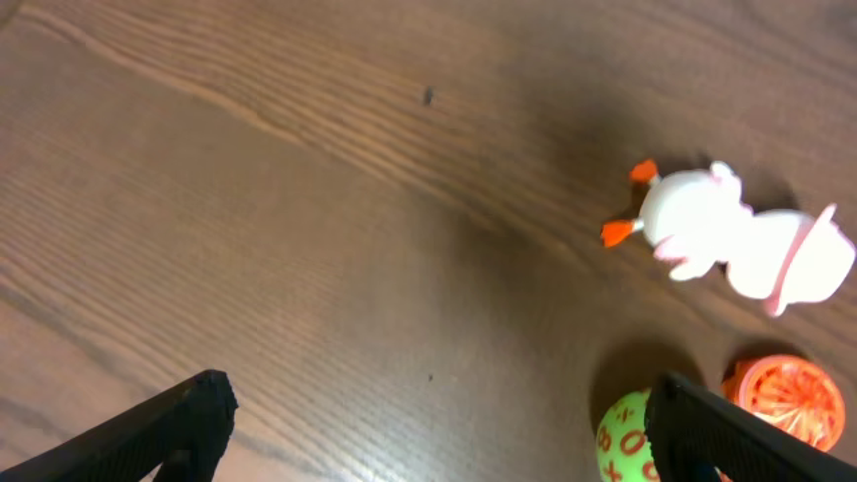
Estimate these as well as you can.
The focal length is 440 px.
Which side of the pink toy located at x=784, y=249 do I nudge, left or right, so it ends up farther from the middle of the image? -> left
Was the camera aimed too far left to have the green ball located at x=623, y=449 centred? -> yes
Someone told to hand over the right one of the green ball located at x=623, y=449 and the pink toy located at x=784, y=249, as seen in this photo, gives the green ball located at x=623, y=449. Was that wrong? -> yes
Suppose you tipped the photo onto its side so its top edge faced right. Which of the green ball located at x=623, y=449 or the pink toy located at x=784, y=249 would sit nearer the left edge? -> the green ball
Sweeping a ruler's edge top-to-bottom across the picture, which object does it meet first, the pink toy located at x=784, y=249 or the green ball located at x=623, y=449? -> the pink toy
